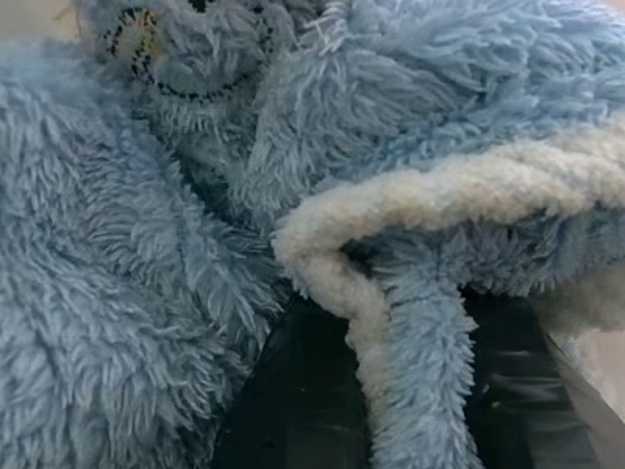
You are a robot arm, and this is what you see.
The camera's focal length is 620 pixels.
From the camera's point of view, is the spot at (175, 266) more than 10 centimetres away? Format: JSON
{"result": false}

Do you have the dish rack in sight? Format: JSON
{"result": false}

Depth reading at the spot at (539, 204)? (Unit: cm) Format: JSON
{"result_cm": 6.0}

